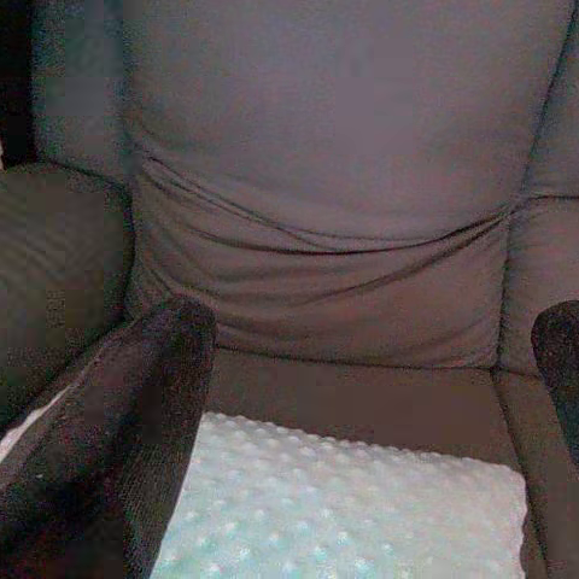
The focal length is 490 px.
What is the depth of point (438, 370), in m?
0.633
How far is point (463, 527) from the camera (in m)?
0.338
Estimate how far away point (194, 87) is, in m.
0.536
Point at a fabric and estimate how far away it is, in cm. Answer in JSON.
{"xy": [331, 150], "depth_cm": 54.3}
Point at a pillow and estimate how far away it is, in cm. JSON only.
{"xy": [76, 503], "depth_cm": 5.3}
